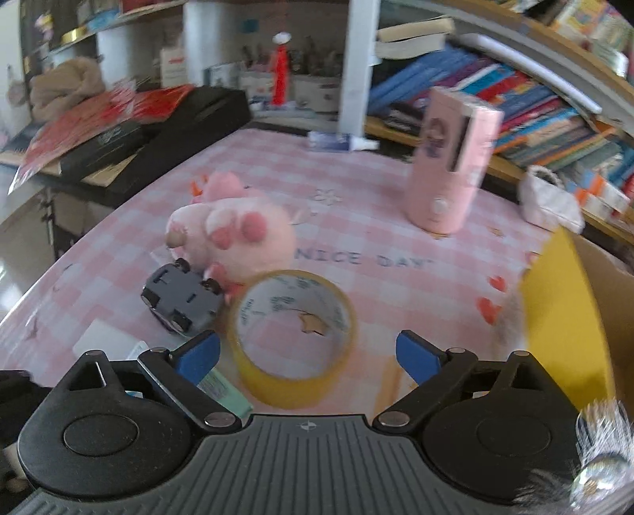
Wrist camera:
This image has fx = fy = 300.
With the photo rotated by two full turns, is the pink cylinder located at (461, 127) to the right or left of the tape roll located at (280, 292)?
right
To make the pink cylinder located at (461, 127)'s bounding box enclose the tape roll as well, do you extend it on the left or right side?
left
